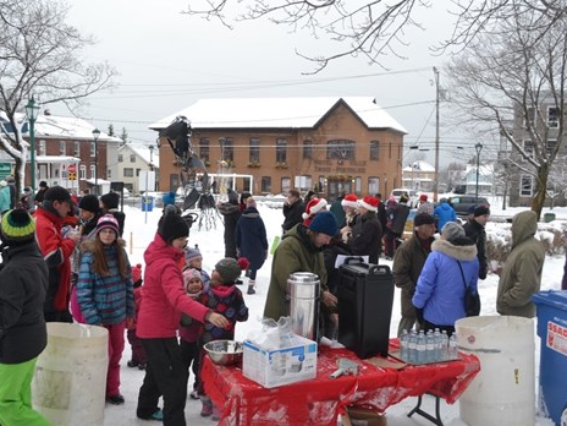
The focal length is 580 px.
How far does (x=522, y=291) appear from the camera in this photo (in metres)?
5.54

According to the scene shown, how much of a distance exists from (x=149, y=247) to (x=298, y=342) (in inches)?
58.9

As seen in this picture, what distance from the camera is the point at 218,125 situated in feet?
180

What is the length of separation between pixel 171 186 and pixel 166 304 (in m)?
52.7

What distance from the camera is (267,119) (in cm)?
5470

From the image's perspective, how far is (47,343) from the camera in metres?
4.08

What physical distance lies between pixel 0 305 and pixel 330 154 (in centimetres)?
5099

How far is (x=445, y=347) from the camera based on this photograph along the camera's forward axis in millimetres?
4411

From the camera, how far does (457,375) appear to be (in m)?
4.37

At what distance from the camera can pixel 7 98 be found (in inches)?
1009

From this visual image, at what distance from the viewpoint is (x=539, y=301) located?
17.1ft

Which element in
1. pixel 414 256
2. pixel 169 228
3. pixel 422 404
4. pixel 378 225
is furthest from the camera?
pixel 378 225

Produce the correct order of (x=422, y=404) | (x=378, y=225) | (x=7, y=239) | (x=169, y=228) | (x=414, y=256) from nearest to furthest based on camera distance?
(x=7, y=239), (x=169, y=228), (x=422, y=404), (x=414, y=256), (x=378, y=225)

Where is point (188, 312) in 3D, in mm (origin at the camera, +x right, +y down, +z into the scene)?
(-683, 718, 4147)

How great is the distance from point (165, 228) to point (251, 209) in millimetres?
5875

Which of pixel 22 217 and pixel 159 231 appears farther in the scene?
pixel 159 231

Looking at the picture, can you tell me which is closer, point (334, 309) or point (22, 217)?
point (22, 217)

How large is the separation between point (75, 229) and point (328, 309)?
292 centimetres

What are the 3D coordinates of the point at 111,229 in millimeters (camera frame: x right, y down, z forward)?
(-1491, 143, 4972)

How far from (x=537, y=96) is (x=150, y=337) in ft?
83.5

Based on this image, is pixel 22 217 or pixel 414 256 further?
pixel 414 256

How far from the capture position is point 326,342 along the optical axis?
4.47m

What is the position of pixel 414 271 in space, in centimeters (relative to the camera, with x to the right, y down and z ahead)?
(148, 65, 654)
